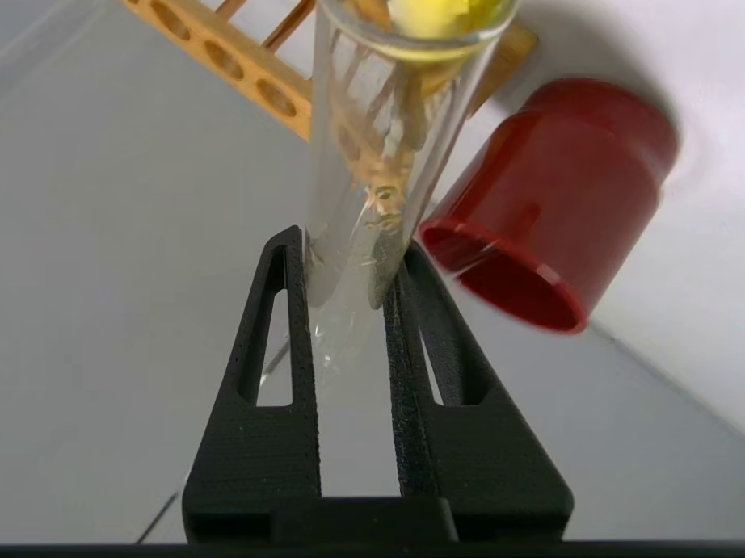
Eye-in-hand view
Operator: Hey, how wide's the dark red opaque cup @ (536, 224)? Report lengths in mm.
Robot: 73 mm or so.
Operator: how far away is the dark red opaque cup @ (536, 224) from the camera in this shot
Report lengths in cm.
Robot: Close to 20.0 cm.
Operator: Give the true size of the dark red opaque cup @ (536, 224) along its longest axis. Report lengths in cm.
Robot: It comes to about 11.3 cm.
